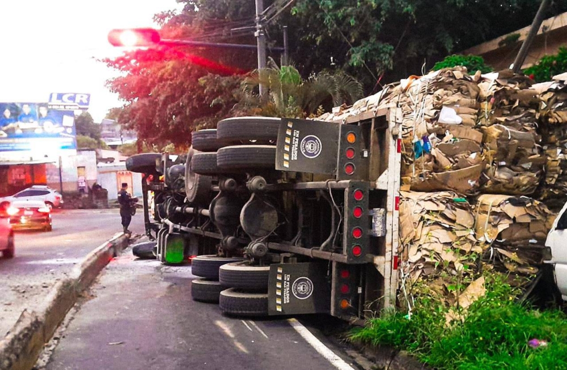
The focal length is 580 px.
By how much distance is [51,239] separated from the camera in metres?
18.6

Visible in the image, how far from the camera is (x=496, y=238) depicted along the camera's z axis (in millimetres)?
5449

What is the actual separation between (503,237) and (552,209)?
1146 millimetres

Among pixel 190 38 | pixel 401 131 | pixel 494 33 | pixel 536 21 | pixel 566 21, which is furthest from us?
pixel 190 38

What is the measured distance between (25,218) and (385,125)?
1930 cm

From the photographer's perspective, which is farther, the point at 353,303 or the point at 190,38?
the point at 190,38

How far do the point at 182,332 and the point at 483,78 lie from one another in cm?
426

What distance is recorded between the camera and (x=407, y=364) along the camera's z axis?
15.7 feet

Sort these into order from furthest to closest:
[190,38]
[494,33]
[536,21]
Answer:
[190,38], [494,33], [536,21]

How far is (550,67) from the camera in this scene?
11.1 meters

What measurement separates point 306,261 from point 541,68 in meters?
7.16

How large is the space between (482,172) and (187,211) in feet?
19.6

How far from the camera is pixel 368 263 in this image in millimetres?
5793

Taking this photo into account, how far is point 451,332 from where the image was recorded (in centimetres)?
465

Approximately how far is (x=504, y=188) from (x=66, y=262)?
9.93m

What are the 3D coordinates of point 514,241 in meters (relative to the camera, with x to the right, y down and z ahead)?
(2.19, 0.54, 5.50)

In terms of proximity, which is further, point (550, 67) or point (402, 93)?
point (550, 67)

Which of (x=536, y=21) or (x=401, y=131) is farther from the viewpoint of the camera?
(x=536, y=21)

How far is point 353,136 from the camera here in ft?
19.8

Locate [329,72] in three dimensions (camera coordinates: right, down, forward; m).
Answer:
(1.33, -3.28, 16.89)

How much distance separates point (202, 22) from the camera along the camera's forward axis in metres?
18.9

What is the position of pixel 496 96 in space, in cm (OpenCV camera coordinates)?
(217, -90, 591)

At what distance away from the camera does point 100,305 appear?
8125 millimetres
